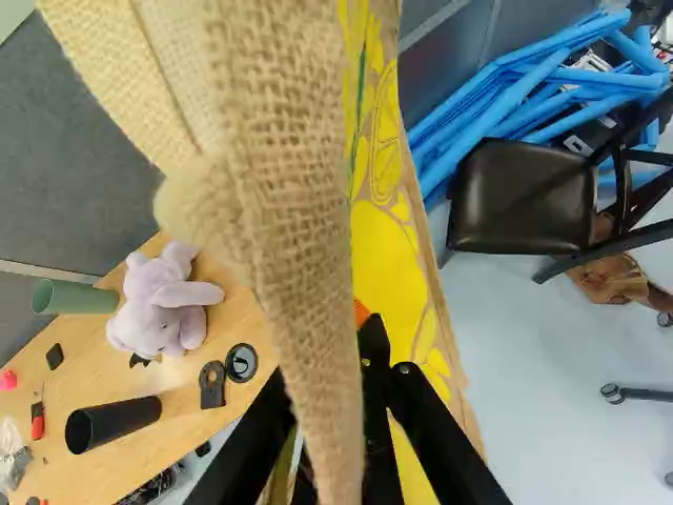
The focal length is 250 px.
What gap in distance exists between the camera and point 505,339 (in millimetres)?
1119

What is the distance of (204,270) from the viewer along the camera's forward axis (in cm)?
71.4

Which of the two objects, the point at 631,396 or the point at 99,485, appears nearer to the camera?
the point at 99,485

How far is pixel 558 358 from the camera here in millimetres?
1056

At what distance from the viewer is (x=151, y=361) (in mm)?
690

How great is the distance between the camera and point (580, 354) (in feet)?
3.413

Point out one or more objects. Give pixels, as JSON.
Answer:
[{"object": "handle", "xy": [289, 231]}]

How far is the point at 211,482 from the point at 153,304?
58.2 centimetres

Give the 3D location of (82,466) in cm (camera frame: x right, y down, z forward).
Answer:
(-73.1, 56.8, 67.6)

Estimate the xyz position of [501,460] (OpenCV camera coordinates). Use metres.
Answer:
(0.643, 0.809, 1.022)

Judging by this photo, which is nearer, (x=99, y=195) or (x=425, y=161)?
(x=99, y=195)

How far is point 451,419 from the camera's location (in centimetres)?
10.1

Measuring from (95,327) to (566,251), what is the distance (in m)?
1.478

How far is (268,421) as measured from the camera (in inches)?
4.03

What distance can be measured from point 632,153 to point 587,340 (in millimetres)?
761

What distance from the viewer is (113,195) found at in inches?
27.11

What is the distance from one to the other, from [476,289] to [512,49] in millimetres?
1147

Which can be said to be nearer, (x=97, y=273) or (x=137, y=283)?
(x=137, y=283)
